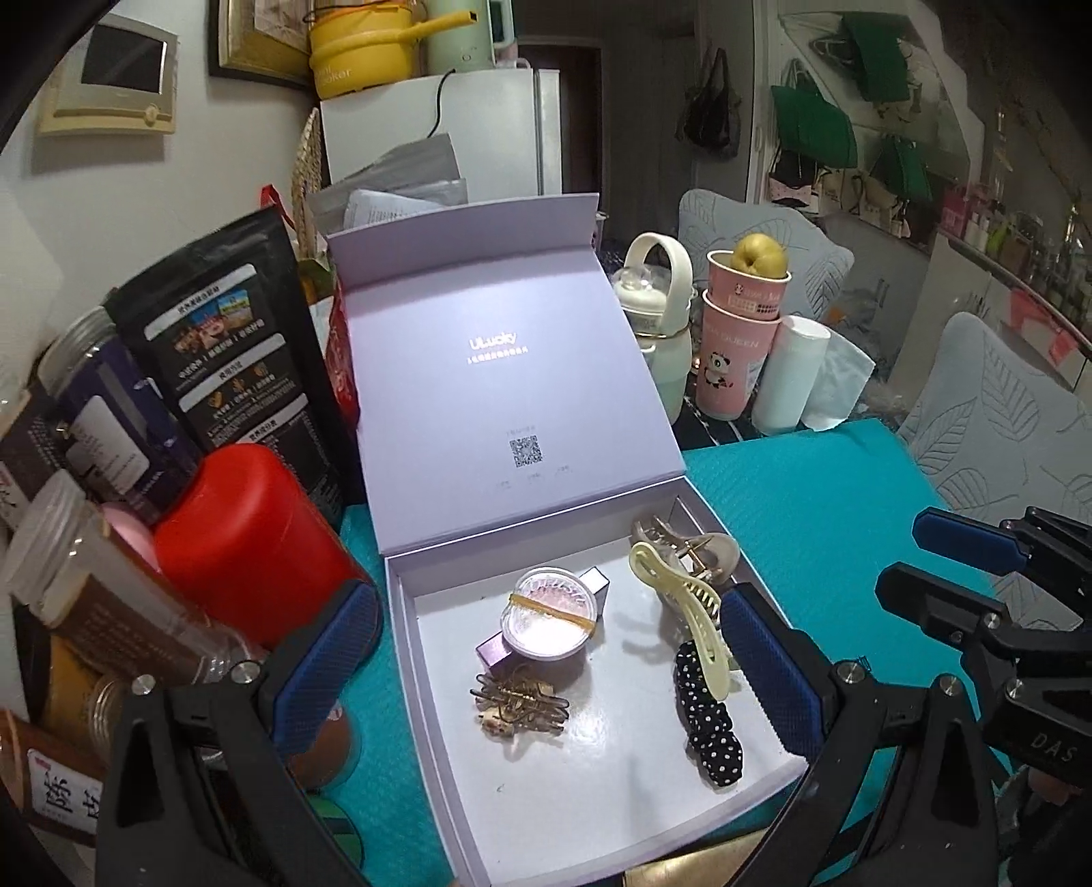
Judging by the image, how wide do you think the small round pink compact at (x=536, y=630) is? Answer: around 5 centimeters
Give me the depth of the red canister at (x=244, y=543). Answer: around 16 centimeters
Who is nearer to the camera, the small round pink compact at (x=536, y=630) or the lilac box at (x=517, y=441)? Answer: the small round pink compact
